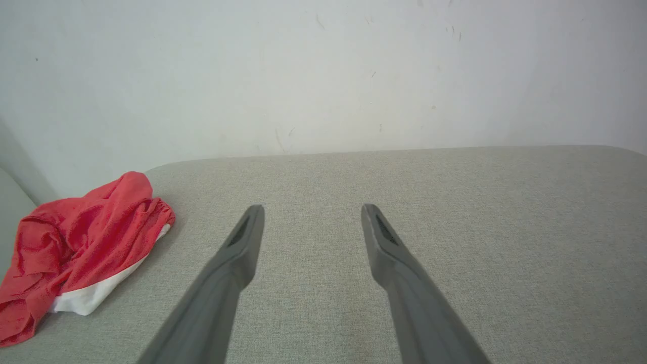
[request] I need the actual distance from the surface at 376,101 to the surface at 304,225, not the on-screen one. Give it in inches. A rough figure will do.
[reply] 16 inches
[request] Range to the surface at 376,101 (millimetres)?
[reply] 598 millimetres
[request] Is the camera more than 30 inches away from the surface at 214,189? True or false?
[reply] False
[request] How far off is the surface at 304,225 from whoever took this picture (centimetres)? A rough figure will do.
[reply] 31 centimetres
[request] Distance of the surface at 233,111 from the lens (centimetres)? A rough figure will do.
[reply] 61 centimetres
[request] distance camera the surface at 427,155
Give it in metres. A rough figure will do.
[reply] 0.46 metres
